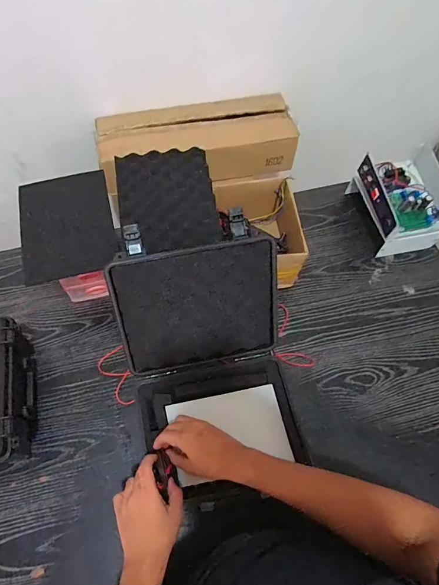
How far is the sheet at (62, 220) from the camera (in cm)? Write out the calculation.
Edges: (54, 178), (75, 276)
True span ~ 20.4 cm
Apparent span = sqrt((75 - 54)**2 + (276 - 178)**2) = 100 px
Focal length ~ 350 px
Distance = focal length * true span / apparent span = 350 * 20.4 / 100 = 71.4 cm
